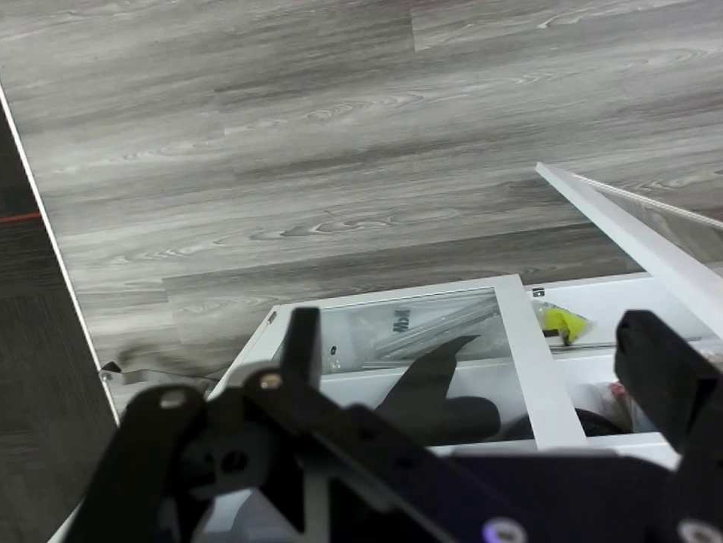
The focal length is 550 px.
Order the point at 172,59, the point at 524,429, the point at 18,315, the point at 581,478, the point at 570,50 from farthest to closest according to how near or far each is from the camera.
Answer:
the point at 18,315 → the point at 172,59 → the point at 570,50 → the point at 524,429 → the point at 581,478

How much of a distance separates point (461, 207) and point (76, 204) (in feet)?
3.56

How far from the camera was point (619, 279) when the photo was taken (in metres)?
1.31

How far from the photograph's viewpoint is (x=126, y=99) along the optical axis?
1.47 m

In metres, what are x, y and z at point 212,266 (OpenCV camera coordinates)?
(-0.426, -0.014, 1.583)

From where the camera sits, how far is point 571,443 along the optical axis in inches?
28.06

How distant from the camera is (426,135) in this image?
1386 mm

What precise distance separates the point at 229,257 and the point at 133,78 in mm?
525

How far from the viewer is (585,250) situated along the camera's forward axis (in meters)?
1.42

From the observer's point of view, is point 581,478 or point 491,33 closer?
point 581,478

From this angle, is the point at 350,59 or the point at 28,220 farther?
the point at 28,220

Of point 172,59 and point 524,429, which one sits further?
point 172,59

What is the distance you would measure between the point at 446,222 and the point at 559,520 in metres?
1.39

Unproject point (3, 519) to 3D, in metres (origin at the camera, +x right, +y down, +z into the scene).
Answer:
(-1.320, 0.914, 2.056)

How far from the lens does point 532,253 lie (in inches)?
56.62

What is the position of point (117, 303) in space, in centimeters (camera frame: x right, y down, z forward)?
(-73.0, 9.6, 166.7)

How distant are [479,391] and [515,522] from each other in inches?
40.63

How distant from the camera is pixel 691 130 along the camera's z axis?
1297 mm

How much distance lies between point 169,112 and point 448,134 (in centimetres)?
73.1

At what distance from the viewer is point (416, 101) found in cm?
136.4

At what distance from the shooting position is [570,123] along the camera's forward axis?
4.360 ft

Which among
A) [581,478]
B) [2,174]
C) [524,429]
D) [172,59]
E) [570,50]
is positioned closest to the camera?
[581,478]

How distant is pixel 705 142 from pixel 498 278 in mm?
580
